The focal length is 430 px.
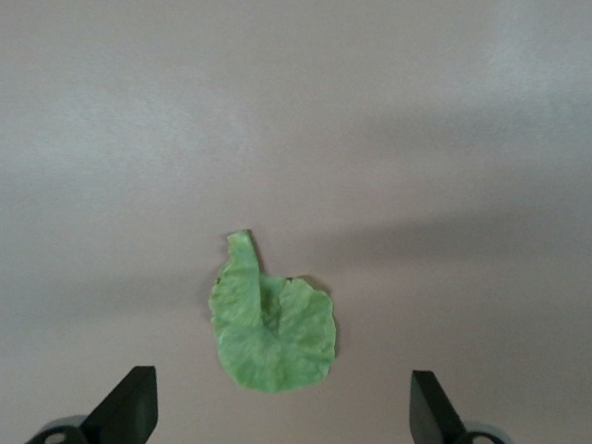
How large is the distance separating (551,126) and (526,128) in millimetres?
19

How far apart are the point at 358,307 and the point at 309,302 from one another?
42 mm

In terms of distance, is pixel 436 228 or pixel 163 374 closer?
pixel 436 228

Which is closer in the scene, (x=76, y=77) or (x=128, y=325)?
(x=76, y=77)

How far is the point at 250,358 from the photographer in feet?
1.187

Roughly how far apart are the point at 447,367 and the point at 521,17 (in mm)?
287

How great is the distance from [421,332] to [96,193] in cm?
29.0

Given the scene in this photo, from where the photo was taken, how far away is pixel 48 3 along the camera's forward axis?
31.9 centimetres

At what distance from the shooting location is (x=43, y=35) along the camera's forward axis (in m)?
0.323

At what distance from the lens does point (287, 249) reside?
0.351 metres

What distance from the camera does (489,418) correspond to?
0.379 metres

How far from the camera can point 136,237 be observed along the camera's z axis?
35.2cm

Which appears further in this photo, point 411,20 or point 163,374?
point 163,374

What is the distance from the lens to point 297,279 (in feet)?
1.160

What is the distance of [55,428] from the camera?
0.114 metres

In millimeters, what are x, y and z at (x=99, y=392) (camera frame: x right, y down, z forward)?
(-172, 150, 380)

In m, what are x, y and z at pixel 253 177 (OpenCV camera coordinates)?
(-0.033, -0.035, 0.340)

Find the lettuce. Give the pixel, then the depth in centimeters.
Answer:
[273,336], 35.9 centimeters
